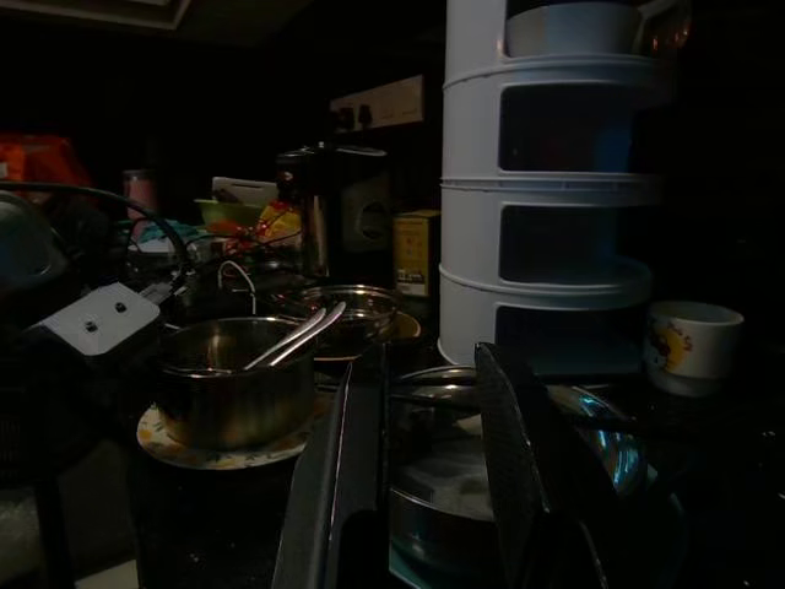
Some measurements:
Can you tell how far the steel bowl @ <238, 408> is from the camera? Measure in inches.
15.6 in.
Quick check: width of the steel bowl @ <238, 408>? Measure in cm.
Close to 12.2 cm.
